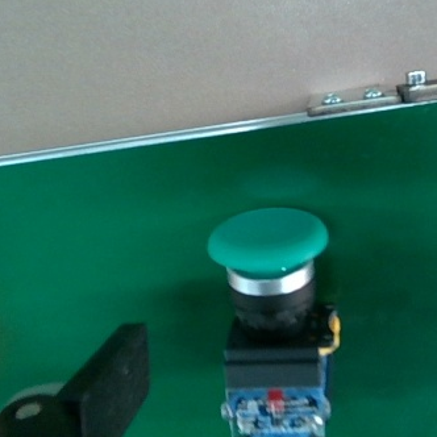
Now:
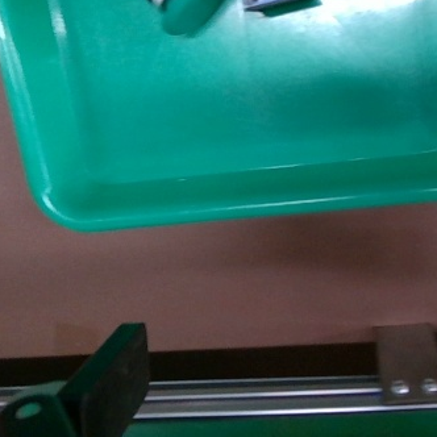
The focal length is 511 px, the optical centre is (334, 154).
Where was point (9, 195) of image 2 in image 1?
out of view
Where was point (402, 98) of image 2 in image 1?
out of view
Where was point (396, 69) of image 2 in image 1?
out of view
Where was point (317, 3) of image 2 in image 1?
out of view
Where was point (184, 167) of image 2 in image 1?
out of view
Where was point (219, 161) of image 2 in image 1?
out of view
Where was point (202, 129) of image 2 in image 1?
out of view
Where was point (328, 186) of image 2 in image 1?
out of view
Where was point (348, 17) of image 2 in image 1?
out of view
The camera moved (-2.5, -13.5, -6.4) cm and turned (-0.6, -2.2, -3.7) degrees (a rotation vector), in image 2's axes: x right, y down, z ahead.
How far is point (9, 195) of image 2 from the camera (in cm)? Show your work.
In image 1: out of view, so can't triangulate
Estimated depth ≈ 30.4 cm
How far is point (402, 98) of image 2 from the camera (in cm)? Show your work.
In image 1: out of view, so can't triangulate
Estimated depth ≈ 27.6 cm
